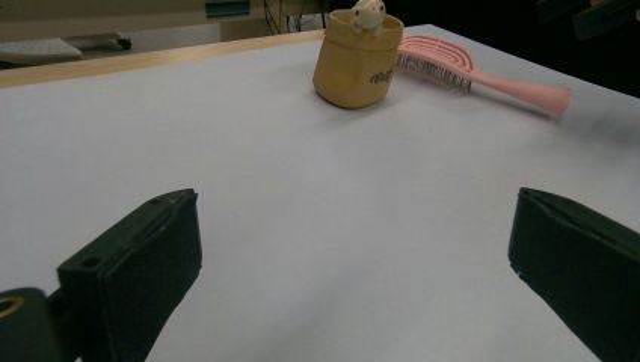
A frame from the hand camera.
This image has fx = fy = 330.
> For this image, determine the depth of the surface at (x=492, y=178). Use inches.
approximately 10.7 in
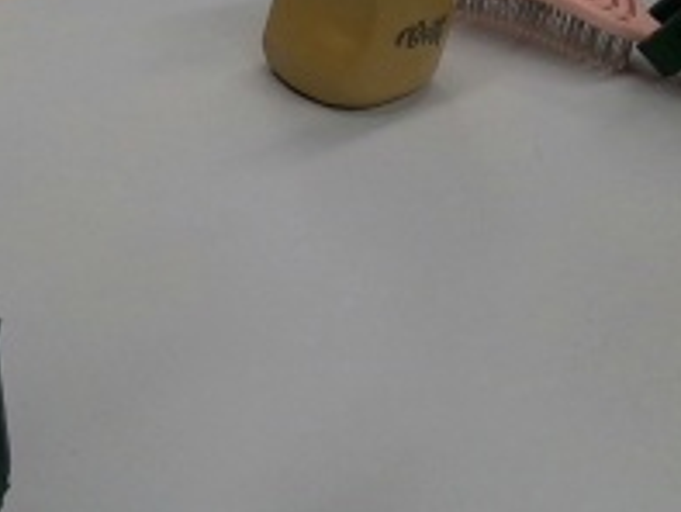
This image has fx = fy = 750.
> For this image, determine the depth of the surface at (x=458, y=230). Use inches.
approximately 10.9 in
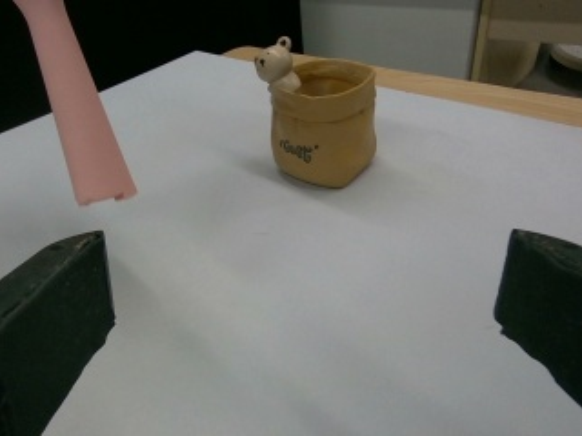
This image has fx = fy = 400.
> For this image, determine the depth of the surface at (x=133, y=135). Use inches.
approximately 17.5 in
